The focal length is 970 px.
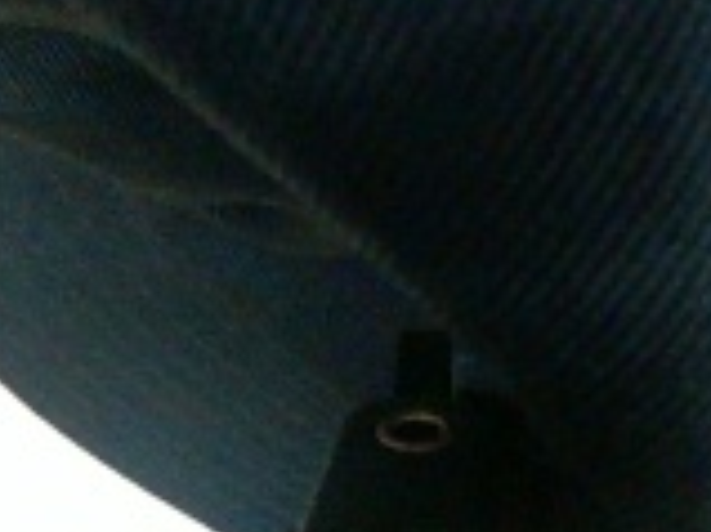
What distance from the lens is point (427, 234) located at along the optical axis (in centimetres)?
6.8

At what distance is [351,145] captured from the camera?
67 millimetres

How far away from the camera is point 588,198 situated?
0.064 meters

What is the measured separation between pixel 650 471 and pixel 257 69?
0.040 m

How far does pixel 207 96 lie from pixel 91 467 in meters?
0.146

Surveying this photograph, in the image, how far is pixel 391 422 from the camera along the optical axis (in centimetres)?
8.3

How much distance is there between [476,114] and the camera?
64 mm

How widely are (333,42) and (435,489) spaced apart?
0.111 feet

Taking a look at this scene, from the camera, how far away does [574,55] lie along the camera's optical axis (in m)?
0.061

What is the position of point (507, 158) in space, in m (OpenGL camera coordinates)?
(0.010, 0.007, -0.065)

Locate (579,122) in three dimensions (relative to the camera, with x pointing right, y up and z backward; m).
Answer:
(0.015, 0.009, -0.063)

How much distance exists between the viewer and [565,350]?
6.8 cm

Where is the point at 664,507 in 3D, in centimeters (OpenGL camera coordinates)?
(2.3, -1.8, -7.1)

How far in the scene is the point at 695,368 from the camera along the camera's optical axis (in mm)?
66

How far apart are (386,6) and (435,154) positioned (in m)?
0.010

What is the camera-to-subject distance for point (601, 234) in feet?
0.211

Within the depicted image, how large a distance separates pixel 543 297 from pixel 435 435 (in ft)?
0.067
